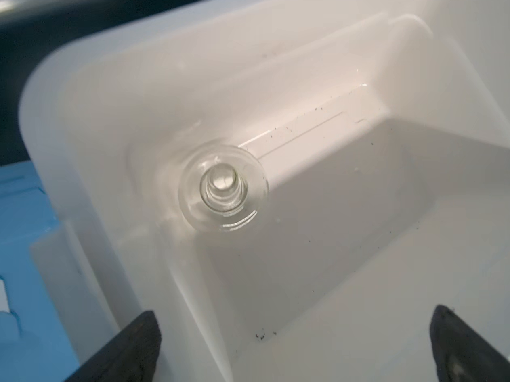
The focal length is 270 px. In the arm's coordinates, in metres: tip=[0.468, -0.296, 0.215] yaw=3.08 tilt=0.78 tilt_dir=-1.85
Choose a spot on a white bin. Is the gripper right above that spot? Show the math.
White bin: at (35, 108)
Going straight down, the gripper lands at: (248, 277)
Offset right in the picture: about -0.103 m
Offset up in the picture: about 0.075 m
Picture right, in the arm's axes = (cos(yaw), sin(yaw)) = (cos(3.08), sin(3.08)) = (-0.998, 0.062)
Picture up, in the arm's axes = (-sin(yaw), cos(yaw)) = (-0.062, -0.998)
Move = offset right * picture right + offset up * picture up = -0.103 * (-0.998, 0.062) + 0.075 * (-0.062, -0.998) = (0.098, -0.081) m
Goal = tip + move = (0.468, -0.296) + (0.098, -0.081) = (0.566, -0.377) m
Distance to move = sqrt(0.098^2 + (-0.081)^2) = 0.127 m
Lined up (within 0.02 m)? 0.127 >= 0.02, so no
